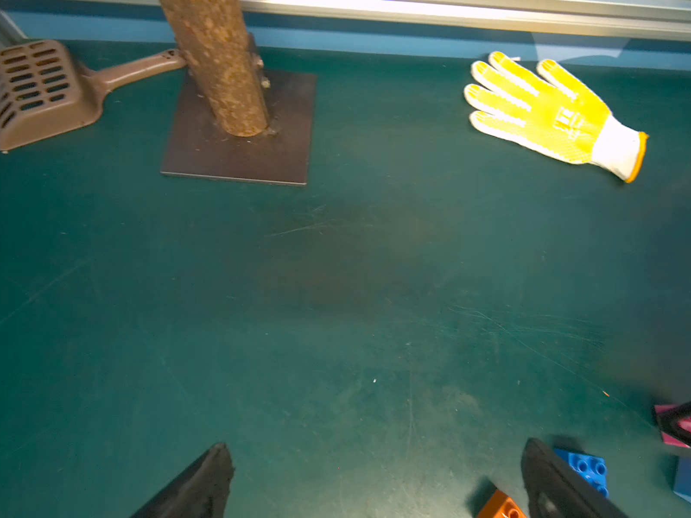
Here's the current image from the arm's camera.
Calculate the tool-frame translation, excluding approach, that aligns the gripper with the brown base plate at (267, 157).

left by 11.7 centimetres / up by 5.1 centimetres

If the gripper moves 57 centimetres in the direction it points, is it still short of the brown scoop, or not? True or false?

false

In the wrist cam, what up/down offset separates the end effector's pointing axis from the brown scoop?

up by 10.7 centimetres

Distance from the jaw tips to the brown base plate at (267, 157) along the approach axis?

about 26.7 centimetres

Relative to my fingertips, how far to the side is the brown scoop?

left by 33.2 centimetres

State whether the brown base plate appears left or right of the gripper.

left

